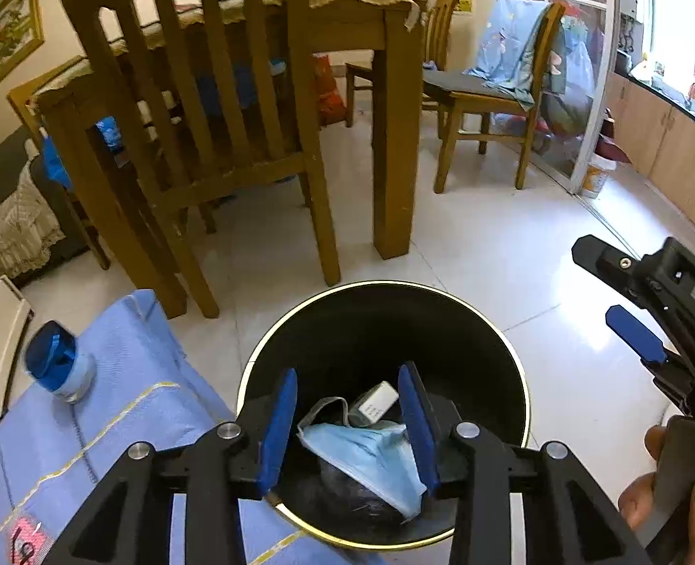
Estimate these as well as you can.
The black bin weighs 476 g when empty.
Which one is deeper in the image, the blue cloth at (134, 377) or the black bin at (469, 321)? Format: JSON
Answer:
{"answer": "black bin"}
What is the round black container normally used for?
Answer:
It is normally used for holding trash.
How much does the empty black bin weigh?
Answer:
The empty black bin weighs 476 g.
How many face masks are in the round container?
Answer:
There is one face mask in it.
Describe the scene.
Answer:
A gripper with blue-padded fingers is held over a round black bin on a pale, shiny tiled floor. A light blue face mask and a small whitish box lie in the bin, with a blue cloth-covered surface to the left. Behind are a wooden table and wooden chairs, with cabinets at the far right.
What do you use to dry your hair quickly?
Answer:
A hair dryer
